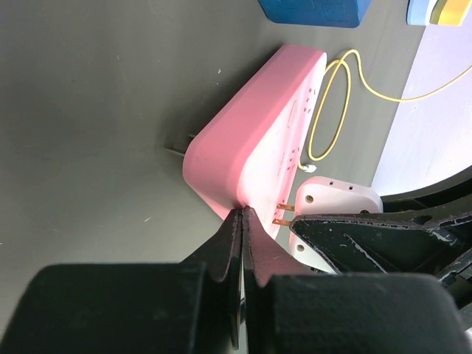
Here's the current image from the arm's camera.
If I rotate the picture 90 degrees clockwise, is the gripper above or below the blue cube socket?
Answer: above
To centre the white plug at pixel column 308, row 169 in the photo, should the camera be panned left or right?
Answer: right
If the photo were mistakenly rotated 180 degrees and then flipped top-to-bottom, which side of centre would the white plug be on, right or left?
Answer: left
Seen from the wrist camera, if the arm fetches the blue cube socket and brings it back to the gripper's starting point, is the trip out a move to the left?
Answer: no
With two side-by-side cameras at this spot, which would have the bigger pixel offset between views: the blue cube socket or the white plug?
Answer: the blue cube socket
